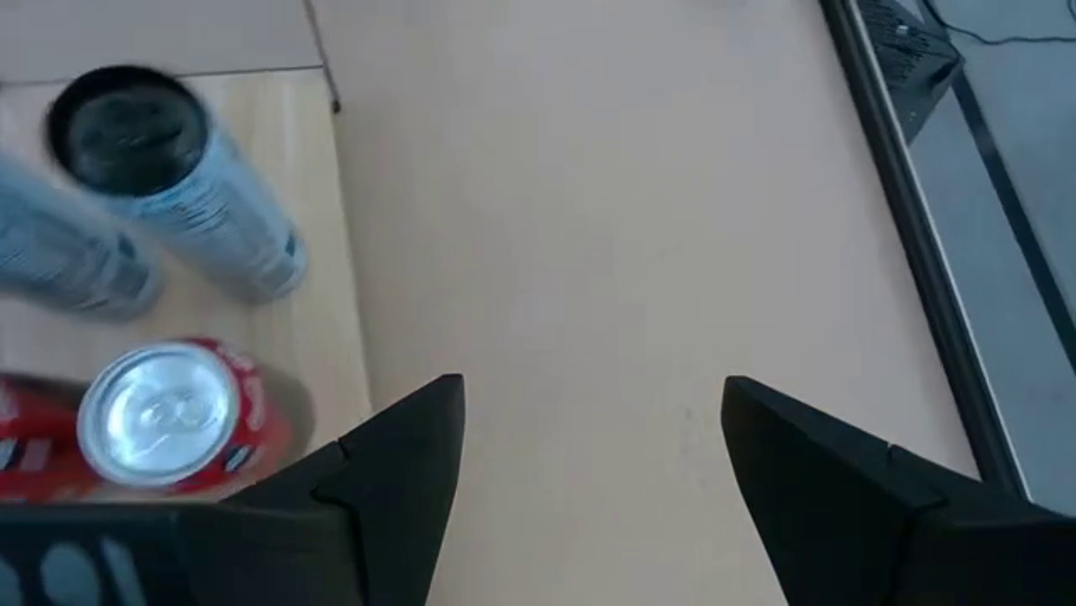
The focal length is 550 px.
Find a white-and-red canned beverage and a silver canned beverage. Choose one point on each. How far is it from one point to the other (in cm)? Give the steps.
White-and-red canned beverage: pixel (185, 426), depth ≈ 20.1 cm
Silver canned beverage: pixel (140, 143), depth ≈ 19.5 cm
Difference across the image ≈ 10.4 cm
Depth difference = 20.1 - 19.5 = 0.6 cm
Straight-line distance = sqrt(difference across the image^2 + depth difference^2) = sqrt(10.4^2 + 0.6^2) = 10.4 cm
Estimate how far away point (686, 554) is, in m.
0.376
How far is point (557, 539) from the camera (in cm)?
36.3
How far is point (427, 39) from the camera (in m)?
0.458
